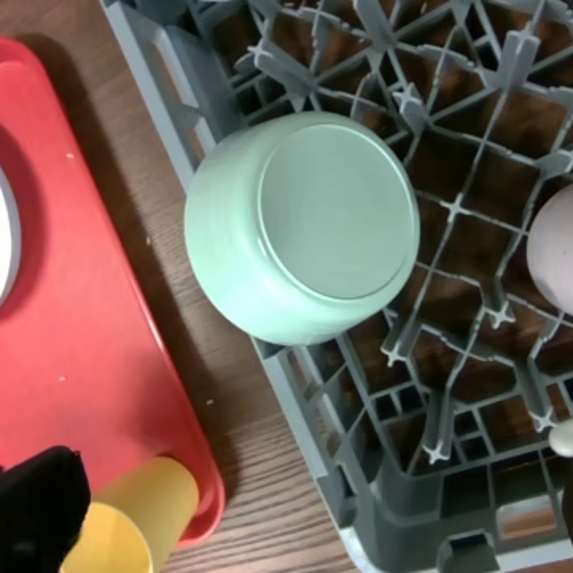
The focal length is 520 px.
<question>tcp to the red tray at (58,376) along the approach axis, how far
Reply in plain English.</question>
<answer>The fingertips would come level with the red tray at (58,376) after a forward move of 27.9 cm.</answer>
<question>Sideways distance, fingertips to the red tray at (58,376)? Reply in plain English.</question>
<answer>Laterally, the red tray at (58,376) lies away from the gripper tips by 21.7 cm to the left.</answer>
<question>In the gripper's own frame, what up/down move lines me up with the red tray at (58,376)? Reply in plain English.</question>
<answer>The up/down move of the end effector in its own frame that lines it up with the red tray at (58,376) is 17.2 cm down.</answer>
